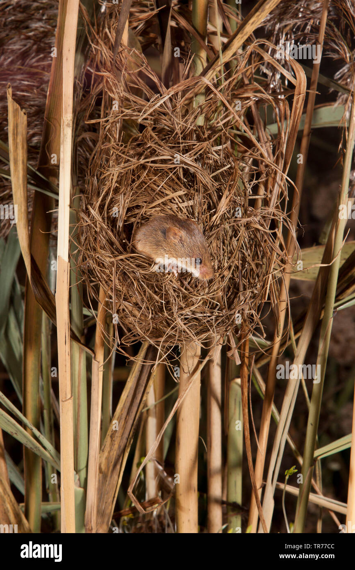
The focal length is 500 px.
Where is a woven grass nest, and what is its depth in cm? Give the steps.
Location: (182, 185)
Edges: (141, 53), (198, 343)
Size in the image = sqrt((198 - 141)^2 + (343 - 53)^2) = 296 px
Real size: about 14.5 cm
Distance = focal length * real size / size in the image = 500 * 14.5 / 296 = 24.5 cm
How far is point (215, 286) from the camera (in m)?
0.242
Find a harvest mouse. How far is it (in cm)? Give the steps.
Location: (175, 245)
Edges: (139, 226), (212, 268)
Size in the image = sqrt((212 - 139)^2 + (268 - 226)^2) = 84 px
Real size: about 4.2 cm
Distance = focal length * real size / size in the image = 500 * 4.2 / 84 = 25.0 cm
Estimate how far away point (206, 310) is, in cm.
24.3
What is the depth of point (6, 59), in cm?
28.1
